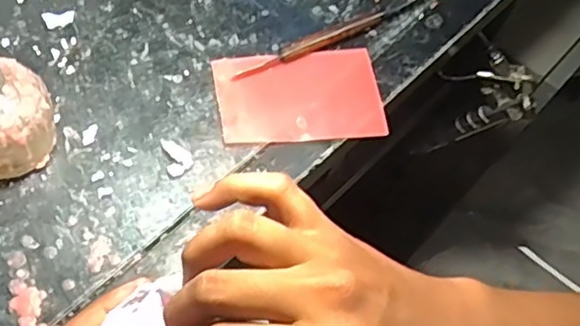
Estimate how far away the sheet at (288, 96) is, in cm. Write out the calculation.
Edge pixels: (216, 103), (379, 91)
Actual size: about 12.1 cm
Apparent size = sqrt((379 - 216)^2 + (103 - 91)^2) = 163 px
Focal length: about 620 px
Distance = focal length * actual size / apparent size = 620 * 12.1 / 163 = 46.0 cm
